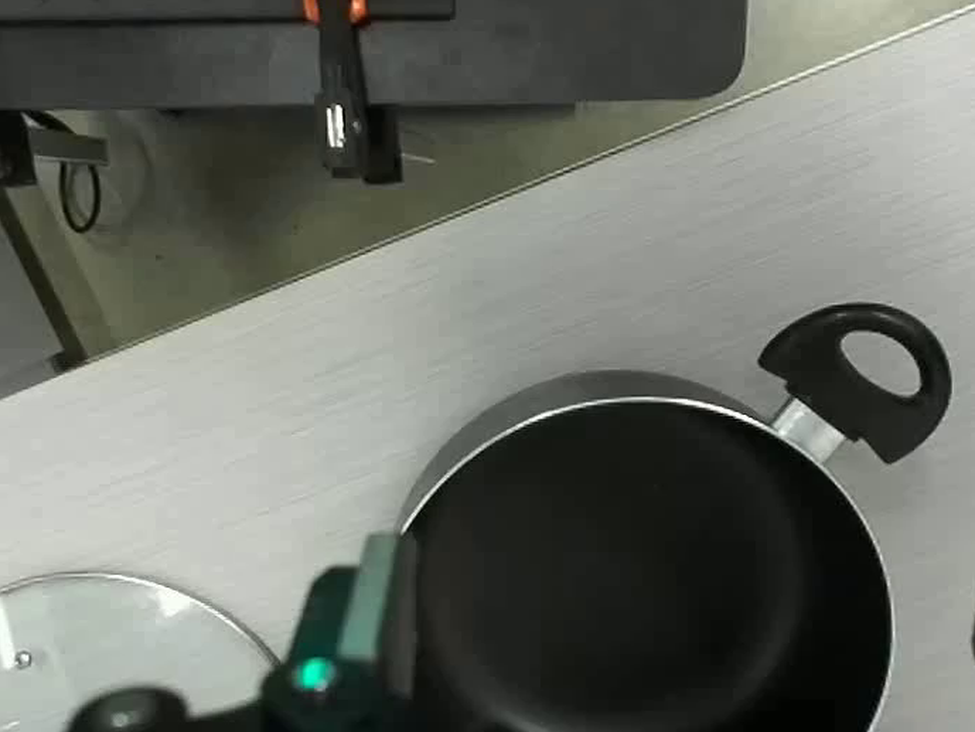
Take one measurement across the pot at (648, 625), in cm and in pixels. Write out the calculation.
Real span ≈ 22.6 cm
Edge pixels: (419, 481), (885, 580)
Span in the image = √((885 − 419)² + (580 − 481)²) = 476 px
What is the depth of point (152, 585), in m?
0.603
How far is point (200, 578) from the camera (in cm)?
60.5
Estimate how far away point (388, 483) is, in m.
0.589
